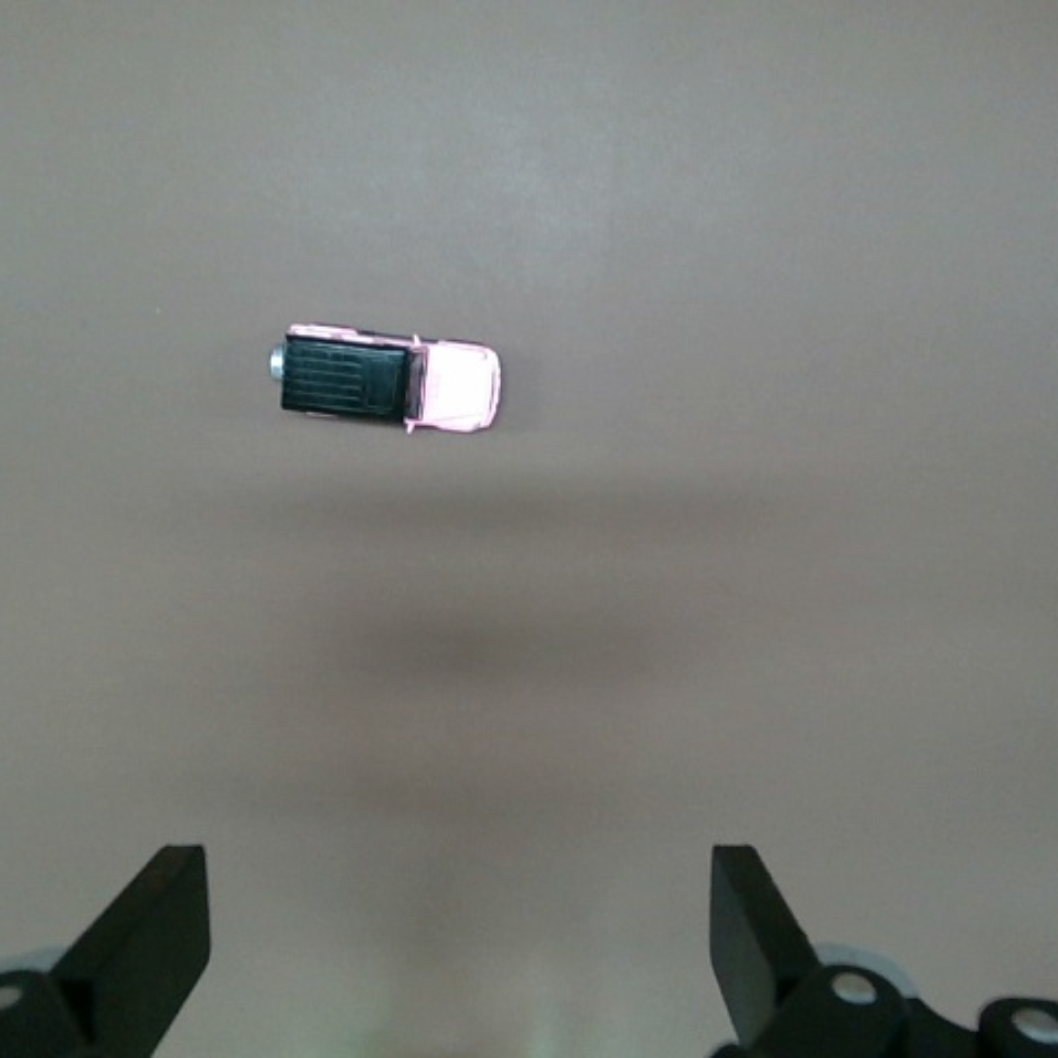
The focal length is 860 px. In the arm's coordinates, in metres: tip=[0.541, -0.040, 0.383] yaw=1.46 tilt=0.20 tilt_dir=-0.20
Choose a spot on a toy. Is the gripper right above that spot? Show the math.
Toy: pixel (386, 382)
Spot straight below the gripper: (508, 464)
Offset right in the picture ≈ -0.068 m
Offset up in the picture ≈ 0.056 m
Picture right, in the arm's axes = (cos(yaw), sin(yaw)) = (cos(1.46), sin(1.46)) = (0.111, 0.994)
Picture up, in the arm's axes = (-sin(yaw), cos(yaw)) = (-0.994, 0.111)
Move = offset right × picture right + offset up × picture up = -0.068 × (0.111, 0.994) + 0.056 × (-0.994, 0.111) = (-0.063, -0.061) m
Goal = tip + move = (0.541, -0.040) + (-0.063, -0.061) = (0.478, -0.101) m
Distance to move = √((-0.063)² + (-0.061)²) = 0.088 m
Lined up (within 0.02 m)? 0.088 ≥ 0.02, so no
